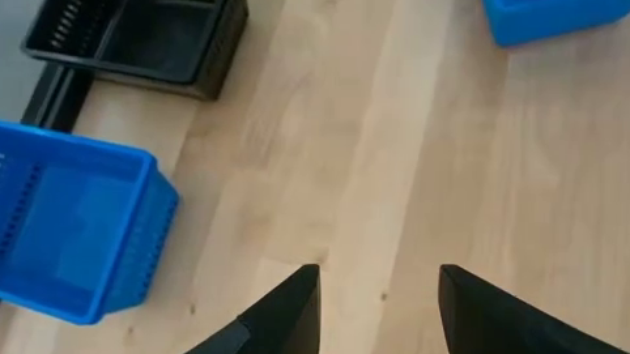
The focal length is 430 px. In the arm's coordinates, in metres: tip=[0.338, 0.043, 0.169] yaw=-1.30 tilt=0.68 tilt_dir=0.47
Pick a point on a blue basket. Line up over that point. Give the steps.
Blue basket: pixel (47, 229)
Where the gripper would land: (402, 323)
Gap right in the picture ≈ -0.278 m
Gap up in the picture ≈ 0.076 m
Picture right, in the arm's axes = (cos(yaw), sin(yaw)) = (cos(-1.30), sin(-1.30)) = (0.267, -0.964)
Picture up, in the arm's axes = (-sin(yaw), cos(yaw)) = (0.964, 0.267)
Move = gap right · picture right + gap up · picture up = -0.278 · (0.267, -0.964) + 0.076 · (0.964, 0.267) = (-0.001, 0.288) m
Goal = tip + move = (0.338, 0.043) + (-0.001, 0.288) = (0.337, 0.331) m
Distance to move = √((-0.001)² + 0.288²) = 0.288 m
Lined up already (within 0.02 m)? 0.288 ≥ 0.02, so no
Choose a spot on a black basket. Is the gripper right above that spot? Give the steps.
Black basket: pixel (144, 26)
Where the gripper would land: (402, 323)
Gap right in the picture ≈ -0.212 m
Gap up in the picture ≈ 0.256 m
Picture right, in the arm's axes = (cos(yaw), sin(yaw)) = (cos(-1.30), sin(-1.30)) = (0.267, -0.964)
Picture up, in the arm's axes = (-sin(yaw), cos(yaw)) = (0.964, 0.267)
Move = gap right · picture right + gap up · picture up = -0.212 · (0.267, -0.964) + 0.256 · (0.964, 0.267) = (0.190, 0.273) m
Goal = tip + move = (0.338, 0.043) + (0.190, 0.273) = (0.528, 0.316) m
Distance to move = √(0.190² + 0.273²) = 0.333 m
Lined up (within 0.02 m)? 0.333 ≥ 0.02, so no
